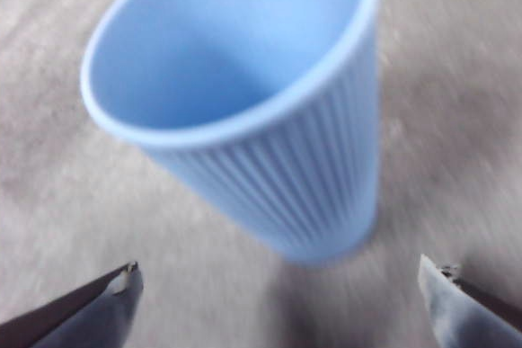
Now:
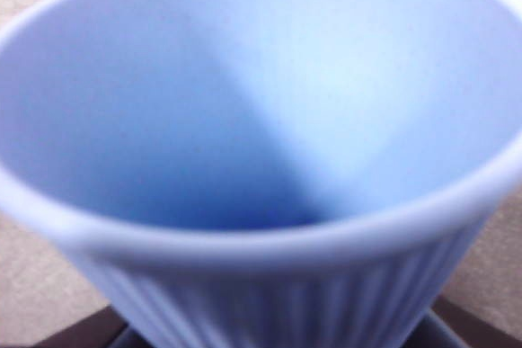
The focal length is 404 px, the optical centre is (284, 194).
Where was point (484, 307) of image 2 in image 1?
[437, 172]
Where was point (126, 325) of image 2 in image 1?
on the gripper
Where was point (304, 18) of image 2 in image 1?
out of view
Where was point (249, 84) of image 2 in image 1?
[241, 18]
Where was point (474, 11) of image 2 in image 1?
out of view
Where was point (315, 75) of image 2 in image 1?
[286, 6]
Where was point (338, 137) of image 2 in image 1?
[309, 50]
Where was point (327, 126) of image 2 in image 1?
[300, 43]
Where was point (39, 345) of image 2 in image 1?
on the gripper
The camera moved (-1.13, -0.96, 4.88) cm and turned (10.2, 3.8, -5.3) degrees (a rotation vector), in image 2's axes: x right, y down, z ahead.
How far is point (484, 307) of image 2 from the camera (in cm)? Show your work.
Same point in image 1: (437, 172)
Lens distortion: small
With the camera's turn undone = (437, 172) rotated by (-10.2, -3.8, 5.3) degrees = (406, 257)
Parallax in x = 406 - 484 = -78 px
Pixels from centre = 406 - 284 = 122 px
Depth = (focal length · move right - pixels from centre · move ahead) / parallax = (404 · (-1.13) - 122 · 4.88) / (-78) = (-456.52 - 595.36) / (-78) = -1051.88 / (-78) = 13.5 cm
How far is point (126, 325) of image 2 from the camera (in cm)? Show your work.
Same point in image 1: it moves with the camera, so can't triangulate
Depth ≈ 8.9 cm
